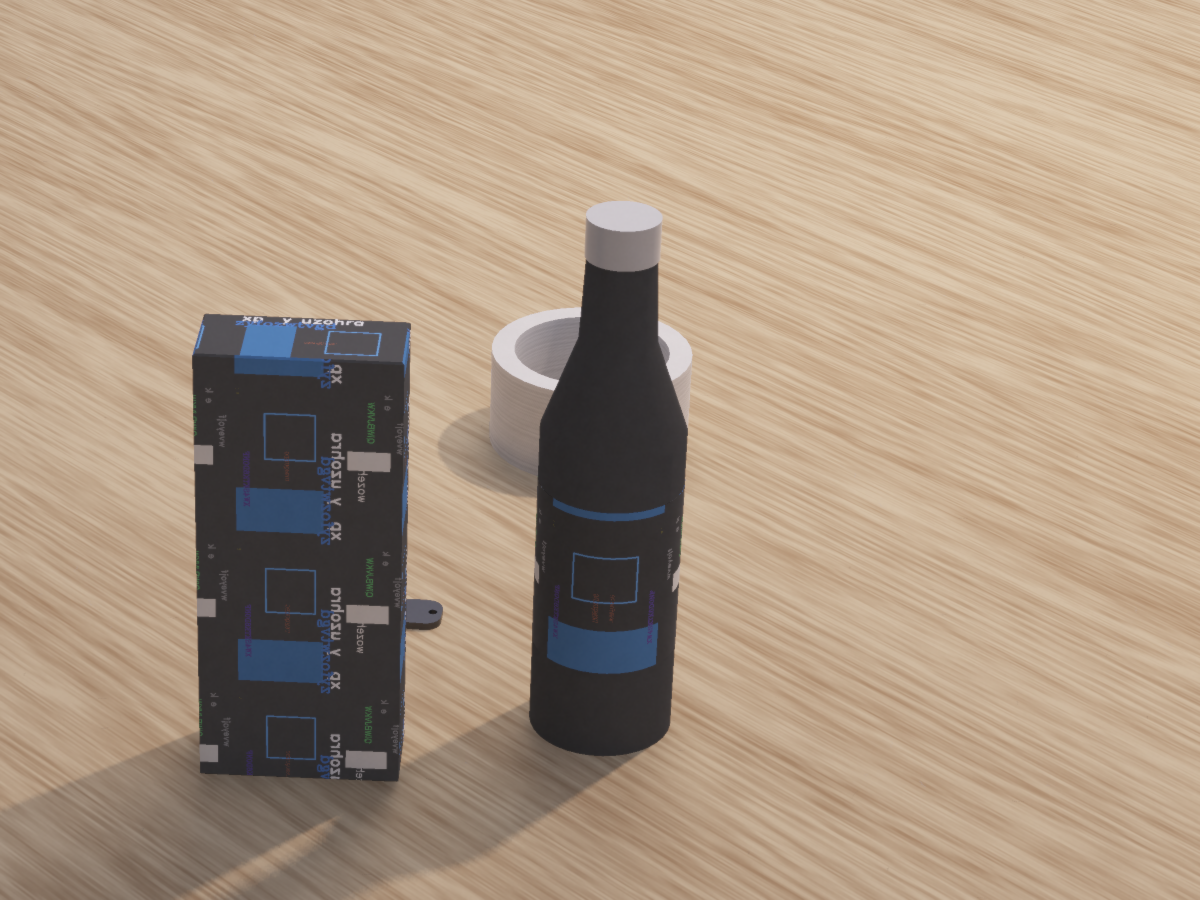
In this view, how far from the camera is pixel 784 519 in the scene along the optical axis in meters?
1.522

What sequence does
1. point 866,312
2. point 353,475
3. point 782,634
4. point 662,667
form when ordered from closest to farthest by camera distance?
point 353,475 < point 662,667 < point 782,634 < point 866,312

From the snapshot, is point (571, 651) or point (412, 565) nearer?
point (571, 651)

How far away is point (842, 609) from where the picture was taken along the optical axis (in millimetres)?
1450

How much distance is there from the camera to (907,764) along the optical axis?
1.339 meters

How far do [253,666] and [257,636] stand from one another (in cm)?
1.4

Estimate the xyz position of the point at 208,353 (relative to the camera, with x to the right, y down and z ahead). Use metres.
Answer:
(-0.149, -0.037, 1.223)

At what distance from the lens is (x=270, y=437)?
123.8 centimetres

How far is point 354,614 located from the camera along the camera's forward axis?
1.274 metres

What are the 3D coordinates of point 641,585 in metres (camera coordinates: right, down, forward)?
(0.017, 0.055, 1.300)

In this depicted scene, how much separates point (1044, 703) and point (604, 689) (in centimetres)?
20.1

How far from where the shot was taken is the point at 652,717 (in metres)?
1.336

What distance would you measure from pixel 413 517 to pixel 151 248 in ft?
1.099

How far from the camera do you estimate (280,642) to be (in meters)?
1.280

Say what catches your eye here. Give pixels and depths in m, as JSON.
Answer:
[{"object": "bottle", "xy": [610, 507], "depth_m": 1.280}]

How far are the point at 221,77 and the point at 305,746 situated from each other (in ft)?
2.587

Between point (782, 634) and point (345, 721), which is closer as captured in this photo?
point (345, 721)

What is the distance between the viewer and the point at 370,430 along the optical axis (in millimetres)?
1236
